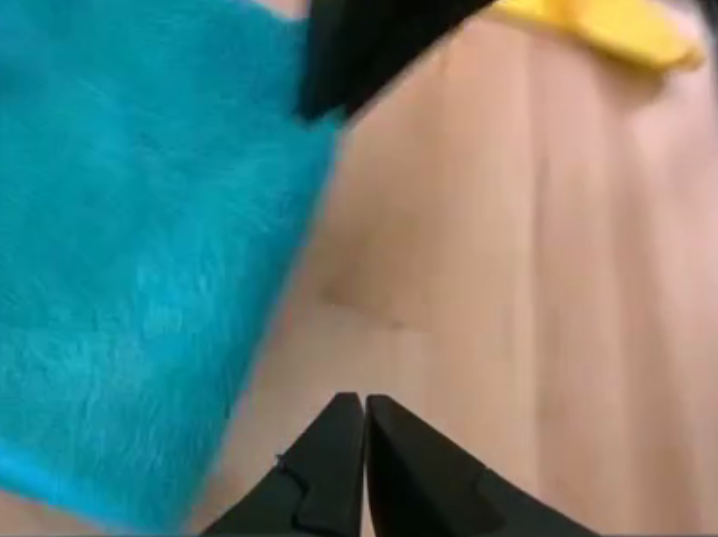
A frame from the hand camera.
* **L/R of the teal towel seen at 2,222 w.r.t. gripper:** left
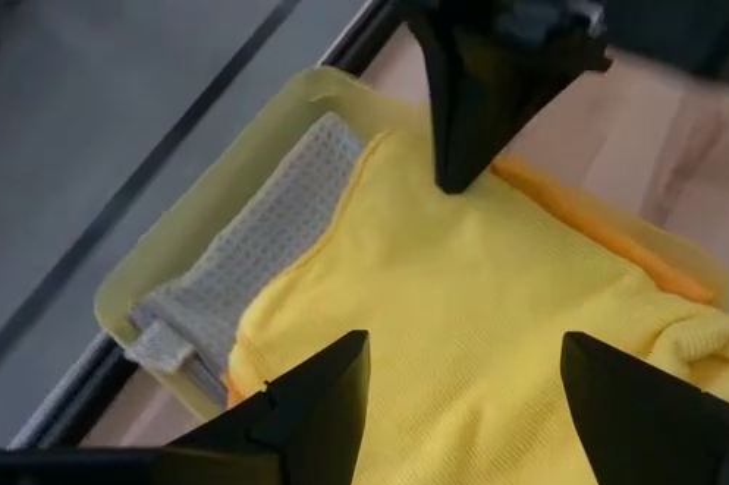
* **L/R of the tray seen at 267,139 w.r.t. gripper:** left
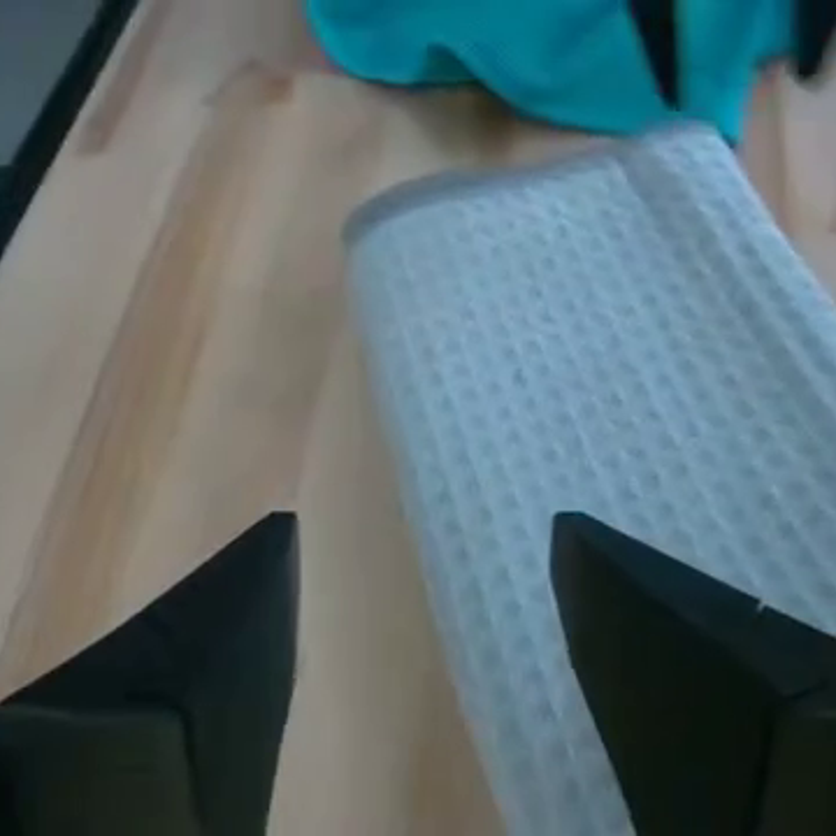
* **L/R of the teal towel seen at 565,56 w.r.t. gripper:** right
